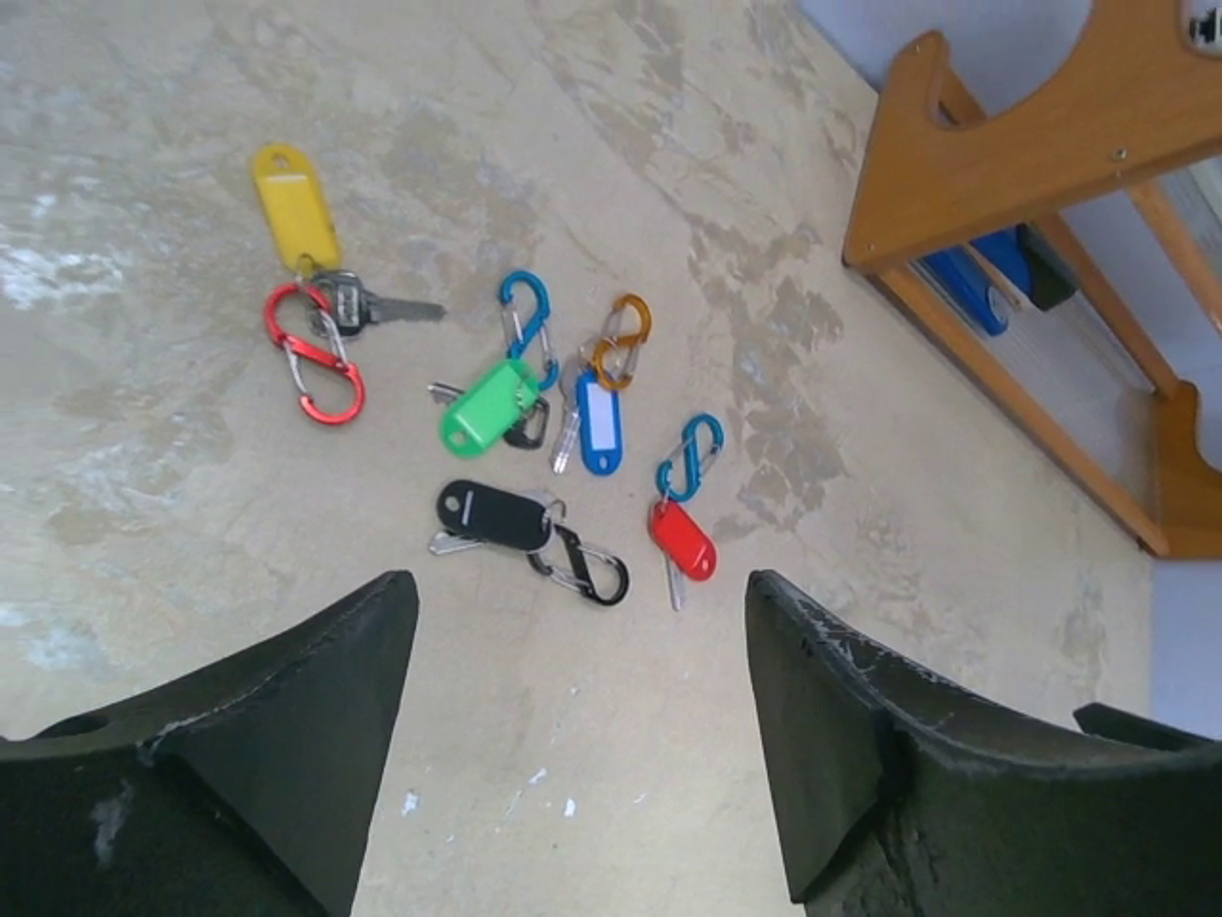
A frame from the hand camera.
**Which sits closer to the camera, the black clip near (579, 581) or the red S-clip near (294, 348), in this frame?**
the red S-clip

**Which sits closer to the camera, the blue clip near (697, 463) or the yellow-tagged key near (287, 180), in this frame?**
the yellow-tagged key

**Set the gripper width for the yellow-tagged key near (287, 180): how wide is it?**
approx. 2.1 cm

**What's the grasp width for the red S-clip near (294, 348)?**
approx. 2.0 cm

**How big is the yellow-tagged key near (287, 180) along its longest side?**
approx. 4.7 cm

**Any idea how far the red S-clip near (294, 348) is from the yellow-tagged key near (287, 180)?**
approx. 6.1 cm

